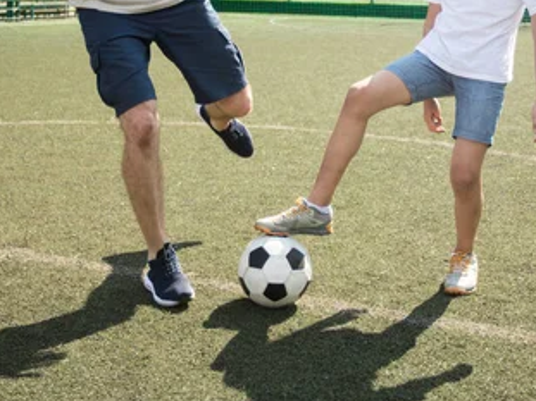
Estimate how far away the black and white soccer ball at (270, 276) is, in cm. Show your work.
Edge pixels: (237, 271), (312, 271)
Actual size ≈ 27.0 cm
Size in the image = 312 − 237 = 75 px
Focal length ≈ 870 px
Depth = focal length × actual size ÷ size in the image = 870 × 27.0 ÷ 75 = 313.2 cm
